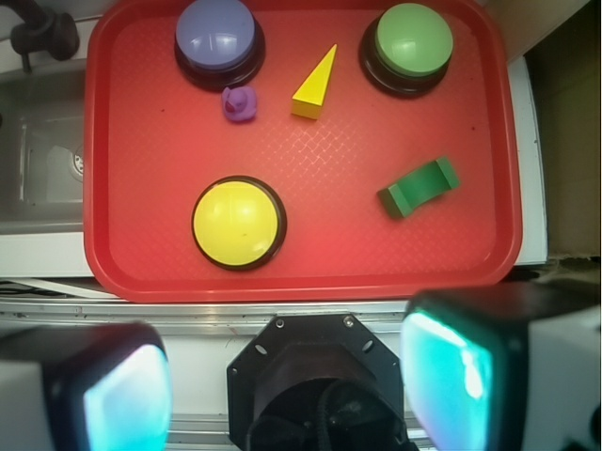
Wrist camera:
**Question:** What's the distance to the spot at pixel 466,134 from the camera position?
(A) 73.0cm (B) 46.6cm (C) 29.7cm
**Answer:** C

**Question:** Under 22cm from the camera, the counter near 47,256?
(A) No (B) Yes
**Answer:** A

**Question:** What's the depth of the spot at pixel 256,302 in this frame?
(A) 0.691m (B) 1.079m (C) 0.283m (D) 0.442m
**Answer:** C

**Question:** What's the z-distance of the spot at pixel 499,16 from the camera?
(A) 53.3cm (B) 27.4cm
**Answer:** B

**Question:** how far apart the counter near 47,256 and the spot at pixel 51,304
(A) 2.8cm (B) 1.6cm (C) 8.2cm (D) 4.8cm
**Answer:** D

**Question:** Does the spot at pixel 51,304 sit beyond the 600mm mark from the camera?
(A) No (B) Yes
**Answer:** A

